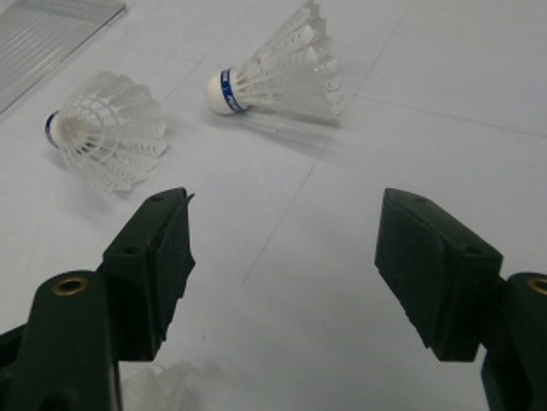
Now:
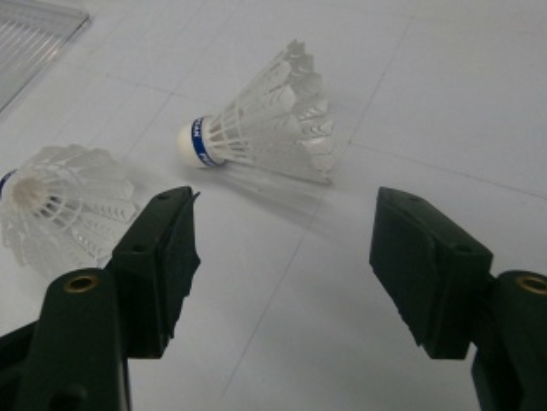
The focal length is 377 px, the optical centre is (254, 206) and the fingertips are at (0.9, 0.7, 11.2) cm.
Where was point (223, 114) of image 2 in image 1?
[248, 63]
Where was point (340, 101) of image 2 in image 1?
[347, 65]
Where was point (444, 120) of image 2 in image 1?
[439, 79]
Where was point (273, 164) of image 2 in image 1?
[290, 106]
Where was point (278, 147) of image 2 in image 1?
[295, 90]
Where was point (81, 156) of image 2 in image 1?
[125, 93]
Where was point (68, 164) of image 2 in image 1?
[110, 103]
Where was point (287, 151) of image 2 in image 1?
[303, 94]
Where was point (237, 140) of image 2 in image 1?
[260, 83]
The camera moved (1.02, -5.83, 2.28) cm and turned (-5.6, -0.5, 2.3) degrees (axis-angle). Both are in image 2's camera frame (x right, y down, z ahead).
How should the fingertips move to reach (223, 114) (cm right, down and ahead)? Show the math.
Same point in image 1: (248, 63)
Lens distortion: small
With the camera's turn undone = (248, 63) rotated by (5.6, 0.5, -2.3) degrees = (244, 19)
Parallax in y = 19 - 114 = -95 px
Pixels from centre = 19 - 206 = -187 px
Depth = (focal length × move down - pixels from centre × move ahead) / parallax = (377 × (-5.83) - (-187) × 2.28) / (-95) = (-2197.91 - (-426.36)) / (-95) = -1771.55 / (-95) = 18.6 cm
Right of the camera = (x - centre x) × depth / focal length = (223 - 254) × 18.6 / 377 = -1.5 cm
Down from the camera = (y - centre y) × depth / focal length = (114 - 206) × 18.6 / 377 = -4.5 cm
From the fingertips = (right, down, depth) - fingertips = (-1.5, -4.5, 18.6) - (0.9, 0.7, 11.2) = (-2.4, -5.2, 7.4) cm
Is that point where the fingertips would close? no
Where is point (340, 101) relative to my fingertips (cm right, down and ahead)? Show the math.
Same point in image 1: (347, 65)
Lens distortion: small
With the camera's turn undone = (347, 65) rotated by (5.6, 0.5, -2.3) degrees = (348, 17)
Parallax in y = 17 - 101 = -84 px
Pixels from centre = 17 - 206 = -189 px
Depth = (focal length × move down - pixels from centre × move ahead) / parallax = (377 × (-5.83) - (-189) × 2.28) / (-84) = (-2197.91 - (-430.92)) / (-84) = -1766.99 / (-84) = 21.0 cm
Right of the camera = (x - centre x) × depth / focal length = (340 - 254) × 21.0 / 377 = 4.8 cm
Down from the camera = (y - centre y) × depth / focal length = (101 - 206) × 21.0 / 377 = -5.8 cm
From the fingertips = (right, down, depth) - fingertips = (4.8, -5.8, 21.0) - (0.9, 0.7, 11.2) = (3.9, -6.5, 9.8) cm
Is that point where the fingertips would close? no
